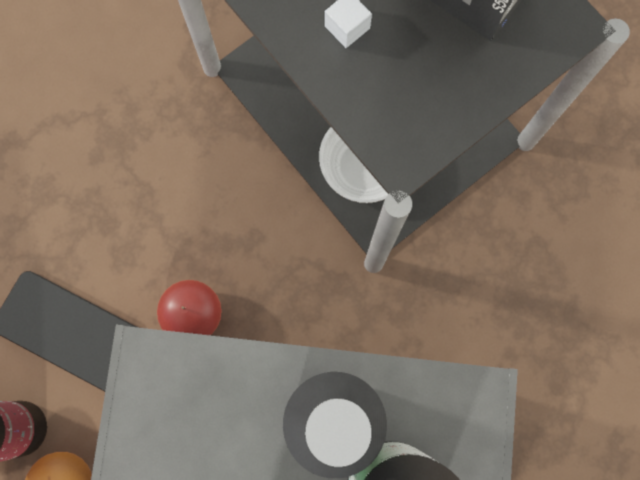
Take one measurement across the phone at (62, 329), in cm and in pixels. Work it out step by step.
Physical size ~ 7.7 cm
Opposite edges: (47, 360), (80, 297)
Size in the image = sqrt((80 - 47)**2 + (360 - 297)**2) = 71 px
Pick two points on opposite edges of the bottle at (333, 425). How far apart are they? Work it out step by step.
Physical size ~ 5.8 cm
Opposite edges: (283, 425), (386, 425)
Size in the image = 386 - 283 = 103 px
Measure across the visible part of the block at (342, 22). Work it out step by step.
Physical size ~ 3.2 cm
Opposite edges: (332, 32), (363, 6)
Size in the image = sqrt((363 - 332)**2 + (32 - 6)**2) = 40 px
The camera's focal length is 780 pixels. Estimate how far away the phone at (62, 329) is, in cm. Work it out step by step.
Distance = focal length * physical size / size in the image = 780 * 7.7 / 71 = 84.6 cm
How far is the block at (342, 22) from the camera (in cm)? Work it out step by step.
Distance = focal length * physical size / size in the image = 780 * 3.2 / 40 = 62.4 cm
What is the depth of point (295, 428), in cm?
42.7
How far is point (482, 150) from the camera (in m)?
0.907
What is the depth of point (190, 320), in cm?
81.4
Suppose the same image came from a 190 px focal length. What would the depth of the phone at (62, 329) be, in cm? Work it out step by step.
Distance = focal length * physical size / size in the image = 190 * 7.7 / 71 = 20.6 cm
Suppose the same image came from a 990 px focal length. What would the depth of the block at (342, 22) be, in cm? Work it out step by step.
Distance = focal length * physical size / size in the image = 990 * 3.2 / 40 = 79.2 cm
